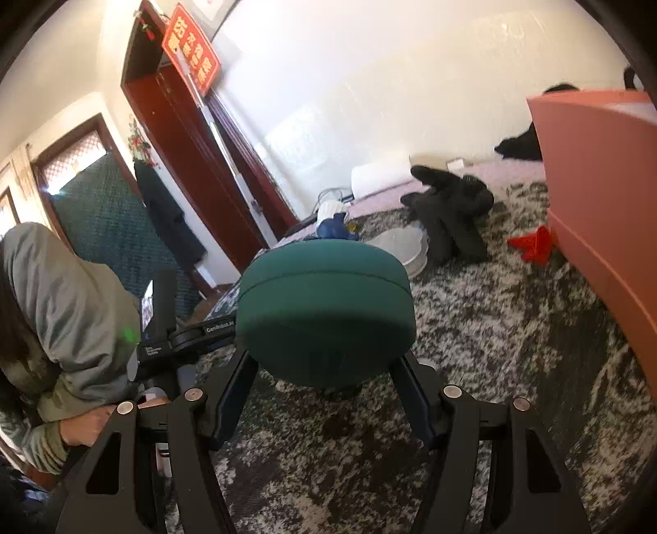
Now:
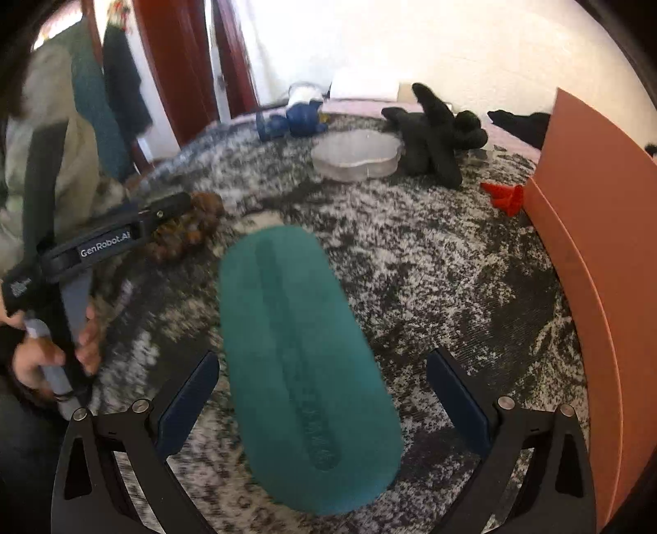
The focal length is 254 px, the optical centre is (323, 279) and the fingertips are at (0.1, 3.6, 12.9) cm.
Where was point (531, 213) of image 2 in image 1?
[562, 249]
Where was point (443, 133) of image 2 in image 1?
[457, 204]
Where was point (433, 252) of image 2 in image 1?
[471, 344]
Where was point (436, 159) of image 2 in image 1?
[456, 238]
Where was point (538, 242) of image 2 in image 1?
[578, 278]
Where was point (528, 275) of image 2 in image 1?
[572, 324]
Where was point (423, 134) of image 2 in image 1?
[440, 214]
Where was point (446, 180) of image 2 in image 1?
[471, 256]
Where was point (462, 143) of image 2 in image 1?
[473, 211]
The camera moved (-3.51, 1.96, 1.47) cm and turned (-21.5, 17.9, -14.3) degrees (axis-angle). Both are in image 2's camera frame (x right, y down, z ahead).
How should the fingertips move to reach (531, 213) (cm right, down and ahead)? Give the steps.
Same point in image 1: (562, 249)
Lens distortion: significant, but it mostly cancels in the depth
Corrected for the turn = (562, 249) rotated by (21.5, -17.9, 14.3) degrees = (465, 207)
Shift in x = 465 - 531 = -66 px
Pixels from centre = 465 - 323 = 142 px
Depth = (focal length * move right - pixels from centre * move ahead) / shift = (254 * (-3.51) - 142 * 1.47) / (-66) = (-891.54 - 208.74) / (-66) = -1100.28 / (-66) = 16.7 cm
Right of the camera ~ 18.9 cm
Down from the camera ~ -6.0 cm
Offset = (right, down, depth) - fingertips = (18.9, -6.0, 16.7) - (0.1, 3.6, 12.9) = (18.8, -9.6, 3.8) cm
Between the fingers? no
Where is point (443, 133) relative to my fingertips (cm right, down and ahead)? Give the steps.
Same point in image 1: (457, 204)
Lens distortion: too large to triangulate
Estimated depth ~ 21.1 cm
Right of the camera ~ 12.5 cm
Down from the camera ~ -15.2 cm
Offset = (right, down, depth) - fingertips = (12.5, -15.2, 21.1) - (0.1, 3.6, 12.9) = (12.4, -18.8, 8.2) cm
Between the fingers? no
